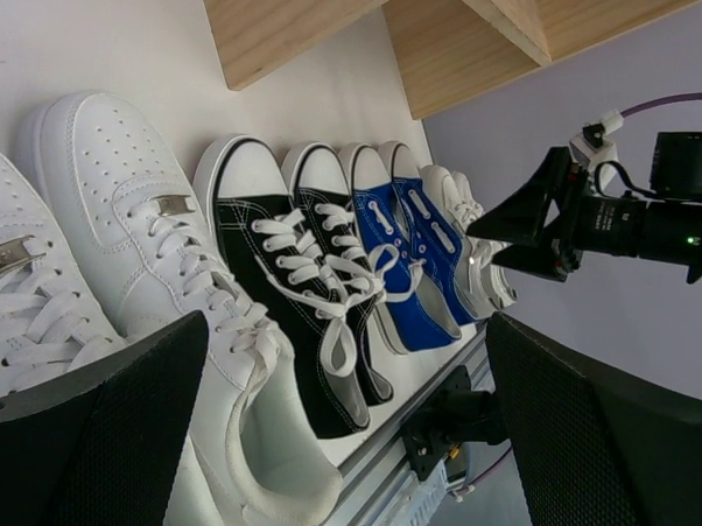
Need depth of the spot at pixel 253,408 from the camera.
282mm
Need depth of the spot at pixel 5,151 from the camera.
257mm
Need depth of the spot at pixel 104,267 from the camera.
239mm
Need depth of the spot at pixel 98,274 from the camera.
239mm
Need depth of the spot at pixel 41,109 from the camera.
251mm
Need depth of the spot at pixel 680,188 from the camera.
392mm
For the log: distance between the spot at pixel 253,408 and the spot at pixel 5,151?
206mm
Camera distance of the spot at pixel 331,370?
332mm
